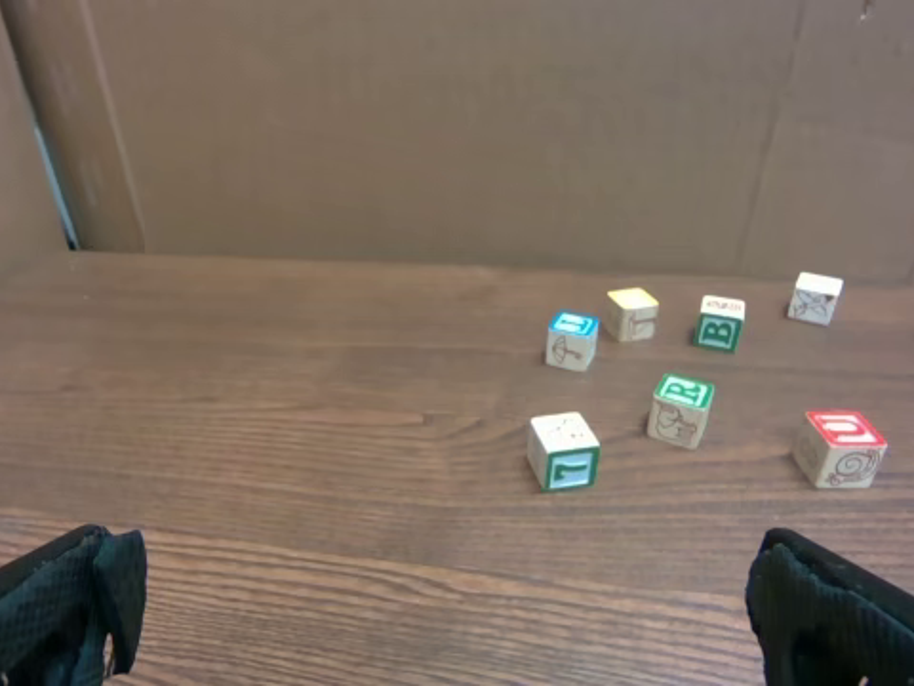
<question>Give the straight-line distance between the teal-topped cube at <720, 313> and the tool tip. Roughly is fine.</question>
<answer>17 inches</answer>
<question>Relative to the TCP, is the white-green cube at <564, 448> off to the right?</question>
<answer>yes</answer>
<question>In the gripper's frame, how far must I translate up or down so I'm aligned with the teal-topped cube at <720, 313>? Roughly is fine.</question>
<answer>down by 4 inches</answer>
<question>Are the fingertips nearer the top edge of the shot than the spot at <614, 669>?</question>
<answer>yes</answer>
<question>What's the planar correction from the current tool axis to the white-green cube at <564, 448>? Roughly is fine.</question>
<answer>right by 3 inches, down by 5 inches</answer>
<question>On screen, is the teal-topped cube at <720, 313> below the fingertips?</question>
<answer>no</answer>
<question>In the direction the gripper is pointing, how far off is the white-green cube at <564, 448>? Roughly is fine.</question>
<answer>8 inches</answer>
